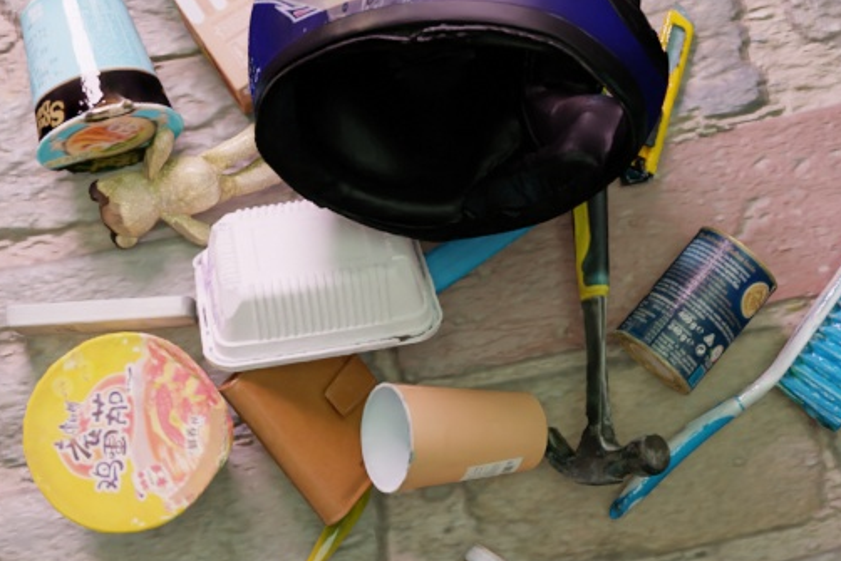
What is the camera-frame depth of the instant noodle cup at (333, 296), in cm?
112.9
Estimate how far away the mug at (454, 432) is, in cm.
112.9
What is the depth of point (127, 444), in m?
1.056
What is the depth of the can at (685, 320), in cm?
117.6
